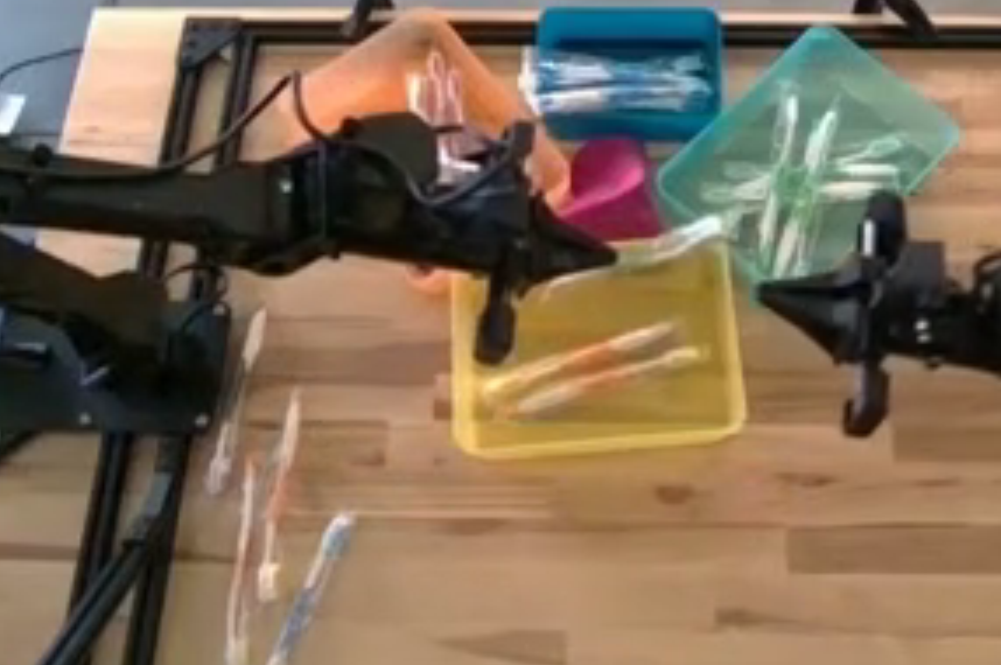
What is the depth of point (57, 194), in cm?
69.9
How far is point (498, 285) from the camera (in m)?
0.818
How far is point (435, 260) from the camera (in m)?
0.811
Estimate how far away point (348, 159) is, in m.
0.722
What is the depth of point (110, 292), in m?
0.893
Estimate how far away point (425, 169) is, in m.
0.731
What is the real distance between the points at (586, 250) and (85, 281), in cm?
39.3
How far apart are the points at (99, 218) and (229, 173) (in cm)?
8.7
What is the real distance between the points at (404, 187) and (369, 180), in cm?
2.3
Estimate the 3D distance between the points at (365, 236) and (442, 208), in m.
0.058
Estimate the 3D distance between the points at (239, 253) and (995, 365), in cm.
54.8
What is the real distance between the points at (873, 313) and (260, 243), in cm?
44.3
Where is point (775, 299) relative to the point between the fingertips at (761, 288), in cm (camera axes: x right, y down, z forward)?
1.0, 0.7, -0.8
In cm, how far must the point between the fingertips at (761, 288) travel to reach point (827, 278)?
5.0
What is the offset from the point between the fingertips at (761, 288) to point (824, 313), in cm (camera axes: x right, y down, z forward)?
4.4, 1.7, -2.0
